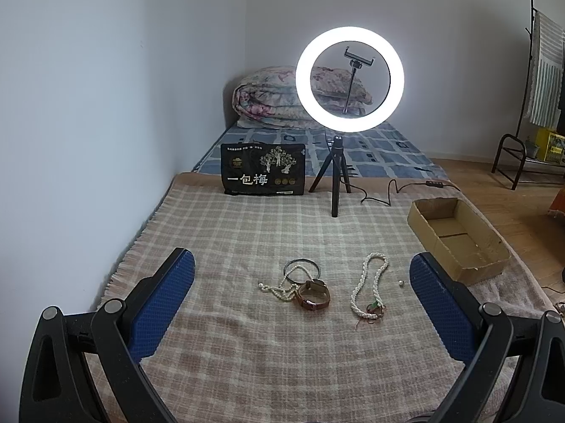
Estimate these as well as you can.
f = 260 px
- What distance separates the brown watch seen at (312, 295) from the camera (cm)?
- Estimated at 43.7 cm.
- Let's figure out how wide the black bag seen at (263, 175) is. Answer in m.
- Roughly 0.149 m.
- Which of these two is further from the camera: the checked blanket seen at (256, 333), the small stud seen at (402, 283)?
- The small stud.
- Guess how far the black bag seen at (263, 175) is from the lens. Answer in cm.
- The black bag seen at (263, 175) sits about 72.4 cm away.
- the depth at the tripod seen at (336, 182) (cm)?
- Approximately 68.0 cm.
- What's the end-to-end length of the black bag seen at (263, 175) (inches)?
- 9.4 in end to end.
